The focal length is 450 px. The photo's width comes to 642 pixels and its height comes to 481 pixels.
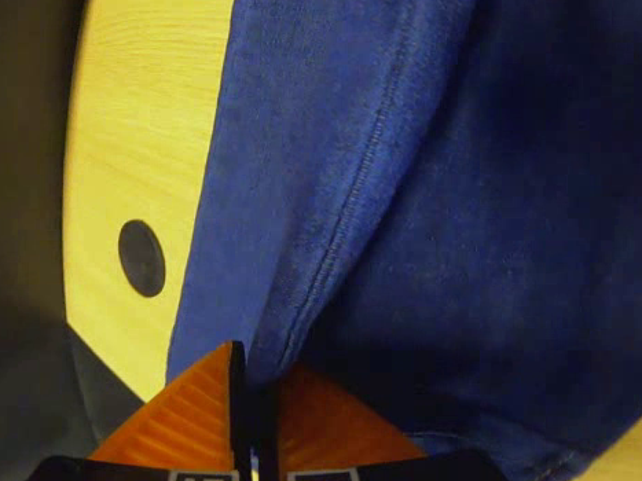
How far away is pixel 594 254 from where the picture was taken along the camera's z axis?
11.9 cm

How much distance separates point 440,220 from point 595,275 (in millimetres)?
57

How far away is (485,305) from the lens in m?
0.140

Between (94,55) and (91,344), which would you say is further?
(91,344)

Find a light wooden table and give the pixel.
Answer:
(149, 26)

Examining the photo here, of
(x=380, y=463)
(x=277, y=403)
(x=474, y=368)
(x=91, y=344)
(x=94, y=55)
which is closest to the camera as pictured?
(x=380, y=463)

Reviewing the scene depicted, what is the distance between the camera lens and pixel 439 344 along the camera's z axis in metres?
0.147

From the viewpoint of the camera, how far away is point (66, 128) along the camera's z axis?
36.9 centimetres

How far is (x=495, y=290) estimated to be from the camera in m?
0.138

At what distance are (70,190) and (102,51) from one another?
161 mm

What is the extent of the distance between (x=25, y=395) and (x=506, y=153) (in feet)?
1.806

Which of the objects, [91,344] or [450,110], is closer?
[450,110]

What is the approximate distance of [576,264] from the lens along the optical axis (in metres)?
0.123

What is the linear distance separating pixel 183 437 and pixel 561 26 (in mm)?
166

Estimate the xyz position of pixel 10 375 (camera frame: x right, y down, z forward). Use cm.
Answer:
(-33.9, 19.5, 39.0)

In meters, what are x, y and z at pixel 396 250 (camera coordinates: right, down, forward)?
(0.025, 0.004, 0.147)

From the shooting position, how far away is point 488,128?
0.421 ft

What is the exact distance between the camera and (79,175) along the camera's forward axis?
1.210 feet
